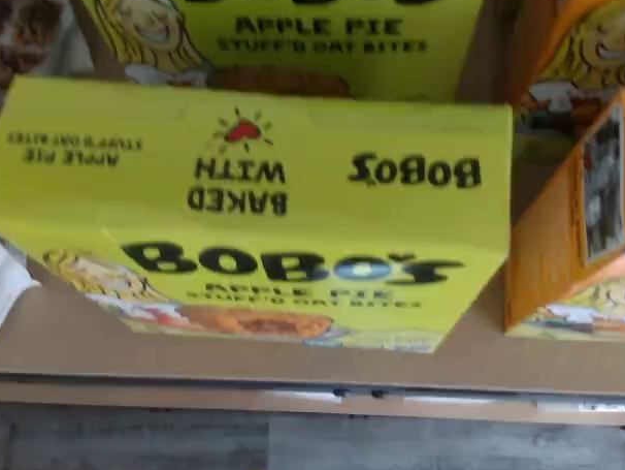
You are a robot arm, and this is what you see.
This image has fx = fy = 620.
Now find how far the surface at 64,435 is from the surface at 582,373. approx. 94 centimetres
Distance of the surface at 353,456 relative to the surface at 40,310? approx. 76 centimetres
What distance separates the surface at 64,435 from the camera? approx. 103 centimetres
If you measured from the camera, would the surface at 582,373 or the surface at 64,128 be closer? the surface at 64,128
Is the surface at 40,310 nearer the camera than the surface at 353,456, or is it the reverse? the surface at 40,310
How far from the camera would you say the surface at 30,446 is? approx. 103 centimetres
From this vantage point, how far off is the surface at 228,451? approx. 101 centimetres
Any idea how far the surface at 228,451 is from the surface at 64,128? approx. 90 centimetres
